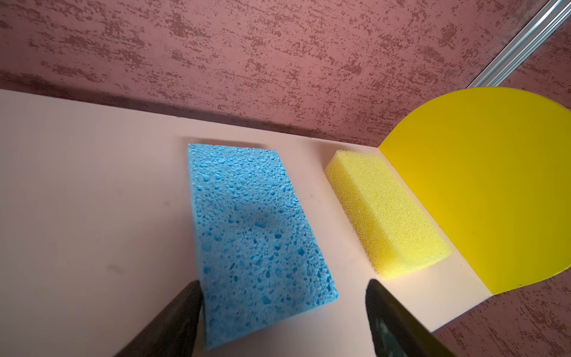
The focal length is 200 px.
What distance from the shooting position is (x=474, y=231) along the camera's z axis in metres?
0.209

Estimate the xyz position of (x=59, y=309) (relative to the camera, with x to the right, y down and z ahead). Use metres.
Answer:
(-0.094, 0.052, 0.084)

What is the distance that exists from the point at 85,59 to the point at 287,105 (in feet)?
0.959

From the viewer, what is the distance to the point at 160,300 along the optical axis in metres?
0.098

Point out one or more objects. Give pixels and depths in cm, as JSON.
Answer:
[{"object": "light blue sponge", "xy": [247, 222], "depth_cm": 12.7}, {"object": "yellow sponge", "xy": [383, 210], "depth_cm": 16.8}]

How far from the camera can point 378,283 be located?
0.289ft

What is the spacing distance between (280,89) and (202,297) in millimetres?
332

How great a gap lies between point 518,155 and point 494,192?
1.41 inches

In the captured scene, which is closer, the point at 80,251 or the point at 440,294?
the point at 80,251

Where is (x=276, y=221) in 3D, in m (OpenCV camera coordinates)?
(-0.005, 0.028, 0.135)

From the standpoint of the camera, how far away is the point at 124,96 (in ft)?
0.994

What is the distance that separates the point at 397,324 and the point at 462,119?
0.801 feet

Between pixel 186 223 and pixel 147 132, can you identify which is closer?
pixel 186 223

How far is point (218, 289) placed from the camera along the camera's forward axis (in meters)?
0.097

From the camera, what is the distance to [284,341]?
10.7 cm

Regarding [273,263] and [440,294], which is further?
[440,294]

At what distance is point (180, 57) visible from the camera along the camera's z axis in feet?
0.935

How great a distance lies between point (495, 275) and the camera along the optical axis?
194 millimetres
